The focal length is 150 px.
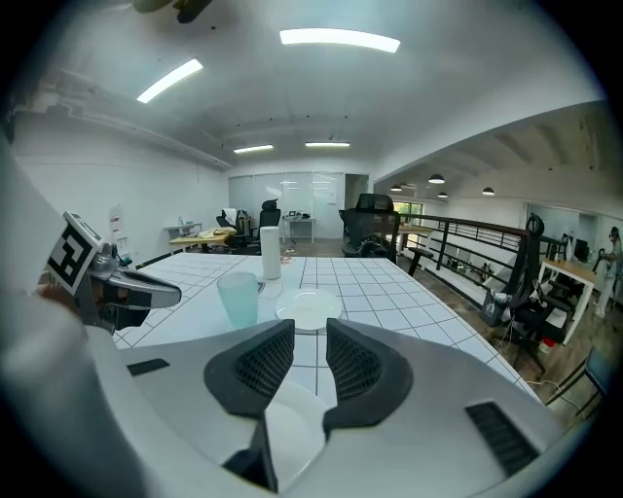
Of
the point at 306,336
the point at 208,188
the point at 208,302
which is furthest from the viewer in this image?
the point at 208,188

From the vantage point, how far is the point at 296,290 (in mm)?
419

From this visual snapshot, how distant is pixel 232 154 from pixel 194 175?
6.485 feet

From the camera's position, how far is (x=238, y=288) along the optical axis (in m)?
0.236

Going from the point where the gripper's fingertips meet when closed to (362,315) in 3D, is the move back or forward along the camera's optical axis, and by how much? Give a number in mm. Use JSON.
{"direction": "forward", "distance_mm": 201}

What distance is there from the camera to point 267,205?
6.945 feet

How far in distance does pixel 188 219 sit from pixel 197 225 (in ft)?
1.155

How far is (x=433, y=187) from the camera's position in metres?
4.332

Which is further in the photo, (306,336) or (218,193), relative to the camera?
(218,193)

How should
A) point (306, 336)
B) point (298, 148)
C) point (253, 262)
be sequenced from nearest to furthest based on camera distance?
point (306, 336) < point (253, 262) < point (298, 148)

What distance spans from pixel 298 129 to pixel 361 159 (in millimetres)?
2376

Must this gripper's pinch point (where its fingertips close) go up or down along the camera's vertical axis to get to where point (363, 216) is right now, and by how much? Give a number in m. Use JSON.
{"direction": "up", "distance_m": 0.316}

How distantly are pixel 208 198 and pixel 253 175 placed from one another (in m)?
1.816

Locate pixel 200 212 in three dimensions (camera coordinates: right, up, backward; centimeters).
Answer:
(-338.1, 102.0, -390.7)

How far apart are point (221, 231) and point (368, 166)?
16.753 feet

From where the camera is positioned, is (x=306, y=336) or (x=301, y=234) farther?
(x=301, y=234)

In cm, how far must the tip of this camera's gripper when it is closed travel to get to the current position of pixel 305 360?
16.4

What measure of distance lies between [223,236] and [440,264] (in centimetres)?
330.9

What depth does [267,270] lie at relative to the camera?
48.1cm

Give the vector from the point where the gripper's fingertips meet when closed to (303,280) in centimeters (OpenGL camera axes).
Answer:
(-1.2, -6.6, -37.9)

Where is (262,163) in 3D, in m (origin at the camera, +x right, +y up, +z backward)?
(-1.707, 2.998, -4.870)

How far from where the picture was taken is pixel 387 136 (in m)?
3.420

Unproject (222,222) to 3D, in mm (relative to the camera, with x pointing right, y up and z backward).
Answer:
(-1751, 467, -2714)

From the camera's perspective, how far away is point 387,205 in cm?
123.9

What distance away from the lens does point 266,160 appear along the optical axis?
483.8cm

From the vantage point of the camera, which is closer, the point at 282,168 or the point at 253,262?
the point at 253,262

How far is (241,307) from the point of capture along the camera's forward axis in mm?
247
